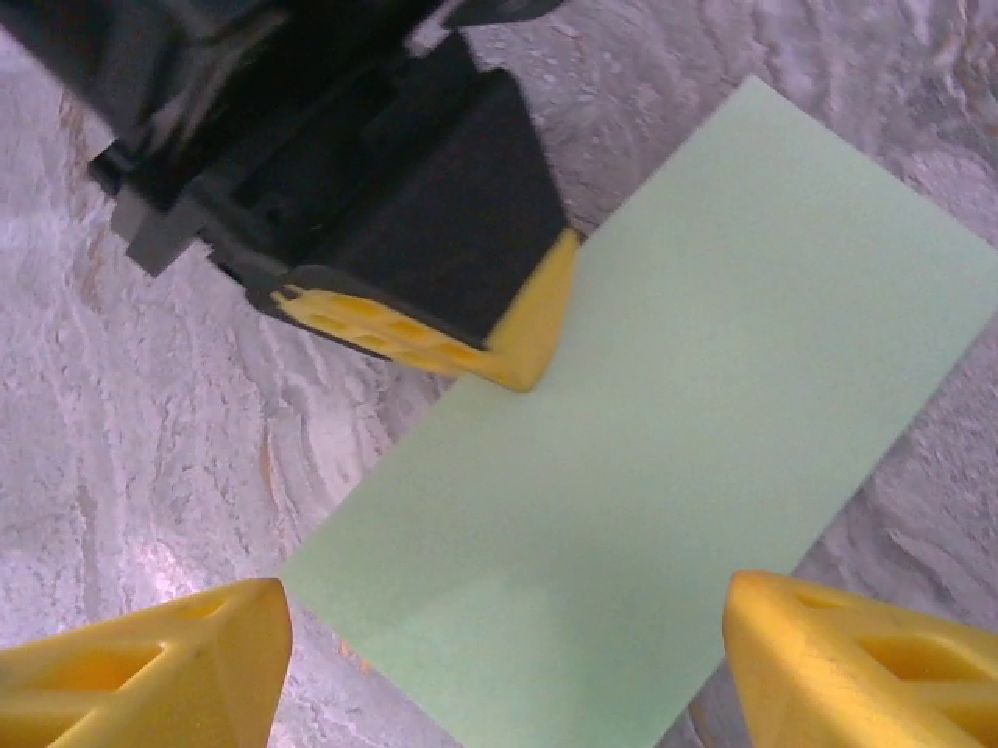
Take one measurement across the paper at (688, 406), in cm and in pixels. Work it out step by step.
Actual size ≈ 21.3 cm
Edge pixels: (423, 707), (891, 178)
Apparent size = √((891 - 423)² + (707 - 178)²) = 706 px
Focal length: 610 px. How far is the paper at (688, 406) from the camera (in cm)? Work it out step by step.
Depth = focal length · actual size / apparent size = 610 · 21.3 / 706 = 18.4 cm
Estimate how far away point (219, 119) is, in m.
0.10
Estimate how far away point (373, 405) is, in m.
0.18
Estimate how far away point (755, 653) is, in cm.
8.4
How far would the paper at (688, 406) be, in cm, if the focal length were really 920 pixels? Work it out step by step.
Depth = focal length · actual size / apparent size = 920 · 21.3 / 706 = 27.8 cm
